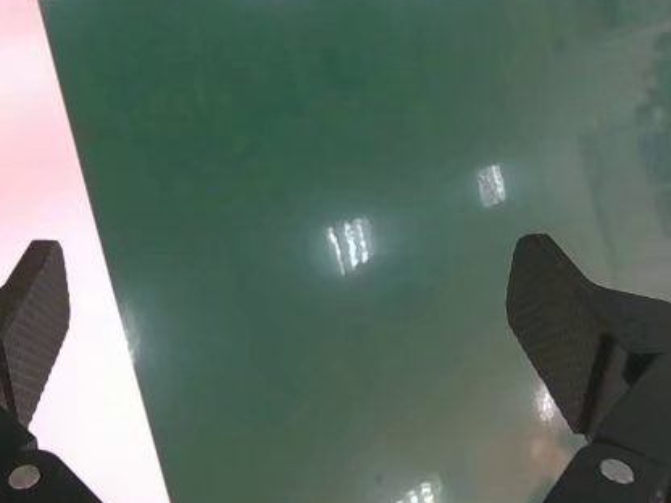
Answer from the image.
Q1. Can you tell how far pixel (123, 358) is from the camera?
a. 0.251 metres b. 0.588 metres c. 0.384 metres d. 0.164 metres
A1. c.

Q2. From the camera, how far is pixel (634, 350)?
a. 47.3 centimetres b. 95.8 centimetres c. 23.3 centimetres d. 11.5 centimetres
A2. d.

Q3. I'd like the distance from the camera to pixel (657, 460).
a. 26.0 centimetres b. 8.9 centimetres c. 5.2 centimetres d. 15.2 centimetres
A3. b.

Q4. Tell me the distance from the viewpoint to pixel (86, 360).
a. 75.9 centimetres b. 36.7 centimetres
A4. b.

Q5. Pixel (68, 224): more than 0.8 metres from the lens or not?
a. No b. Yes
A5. a.

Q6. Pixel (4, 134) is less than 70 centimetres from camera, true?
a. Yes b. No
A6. a.

